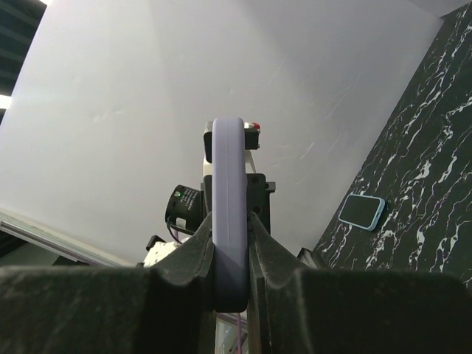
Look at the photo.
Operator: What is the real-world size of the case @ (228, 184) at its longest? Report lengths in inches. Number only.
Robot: 2.7
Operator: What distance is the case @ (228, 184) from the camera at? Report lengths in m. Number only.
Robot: 0.104
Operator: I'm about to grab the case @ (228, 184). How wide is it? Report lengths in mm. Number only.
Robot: 12
